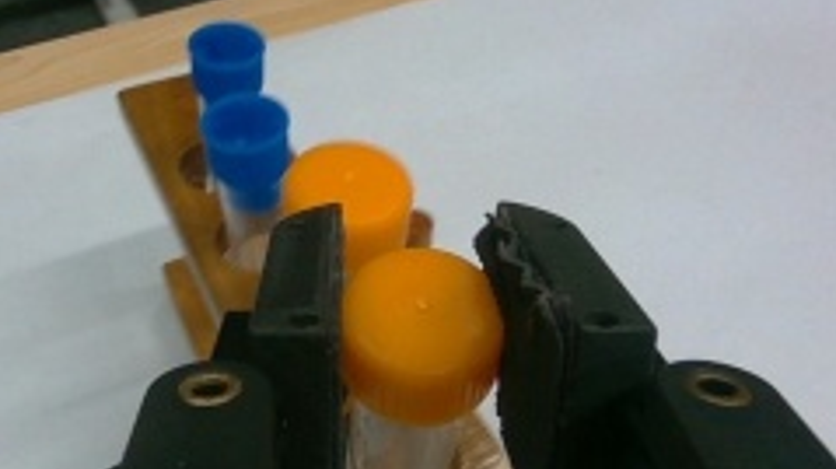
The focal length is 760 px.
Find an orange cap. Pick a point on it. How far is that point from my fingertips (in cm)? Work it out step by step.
Where the fingertips would meet: at (411, 297), depth ≈ 11.4 cm
Orange cap: at (421, 316), depth ≈ 9.0 cm
Ahead = object depth - fingertip depth = 9.0 - 11.4 = -2.4 cm
Right of the fingertips ≈ -0.1 cm
Down from the fingertips ≈ 0.1 cm
Straight-line distance = √(ahead² + right² + down²) = √((-2.4)² + (-0.1)² + 0.1²) = 2.4 cm
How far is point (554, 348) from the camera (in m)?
0.076
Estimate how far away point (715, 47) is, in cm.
39.2
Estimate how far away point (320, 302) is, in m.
0.081
